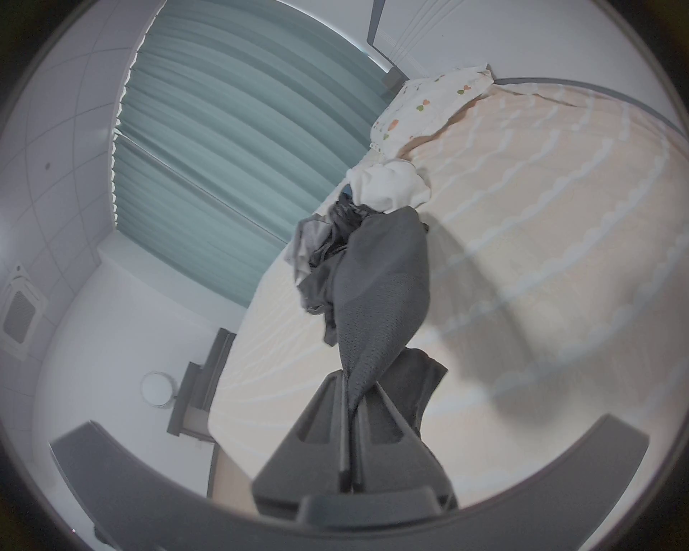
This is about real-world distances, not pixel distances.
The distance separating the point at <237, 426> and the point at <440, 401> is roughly 0.74 meters.
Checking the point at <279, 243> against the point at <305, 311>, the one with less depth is the point at <305, 311>.
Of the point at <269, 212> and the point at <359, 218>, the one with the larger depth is the point at <269, 212>.
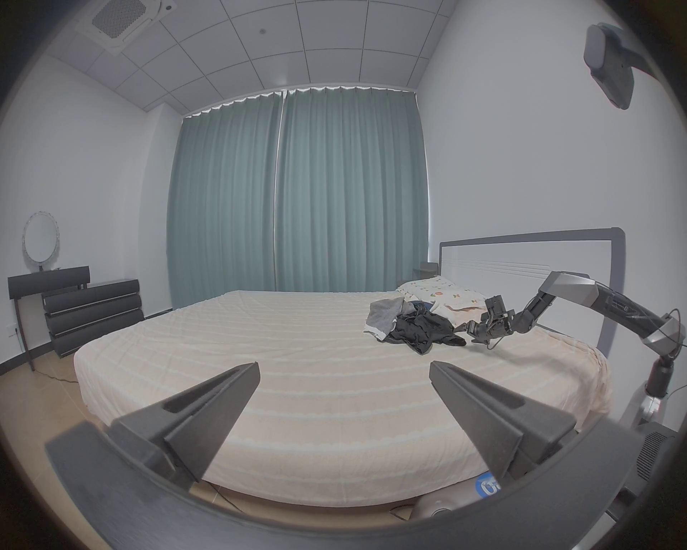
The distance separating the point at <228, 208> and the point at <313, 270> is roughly 1.26 meters.
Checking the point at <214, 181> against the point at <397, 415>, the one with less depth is the point at <397, 415>.
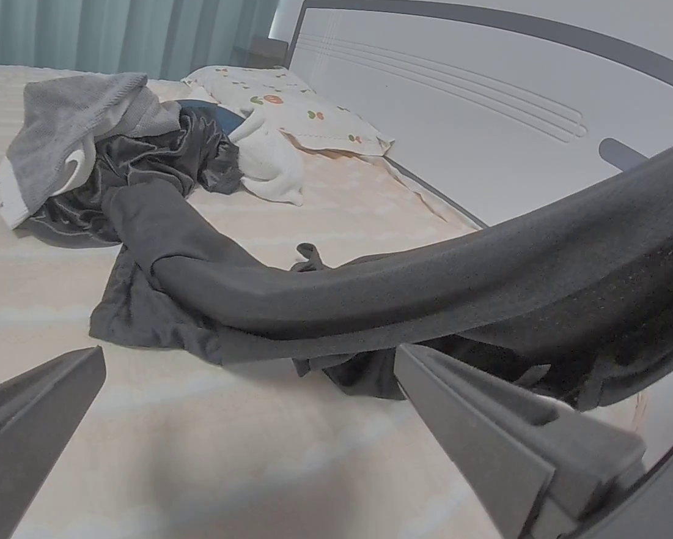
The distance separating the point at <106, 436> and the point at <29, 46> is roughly 1.58 meters.
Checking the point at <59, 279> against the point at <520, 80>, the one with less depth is the point at <59, 279>.
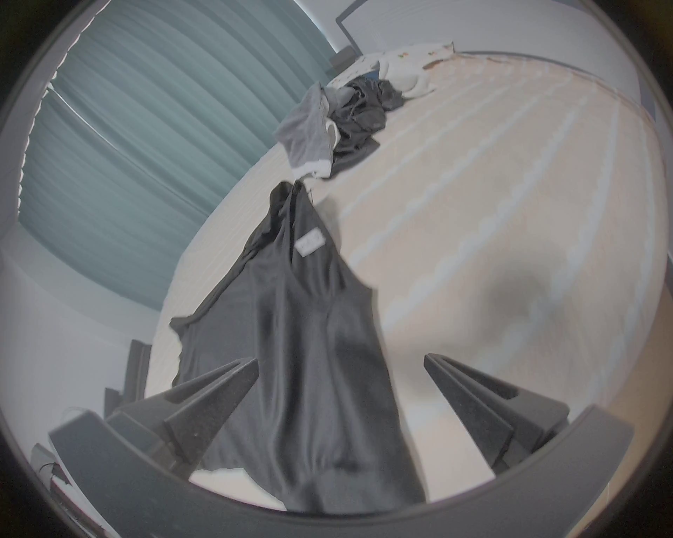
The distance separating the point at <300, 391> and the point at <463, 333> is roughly 0.15 meters.
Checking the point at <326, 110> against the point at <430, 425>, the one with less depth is the point at <430, 425>.
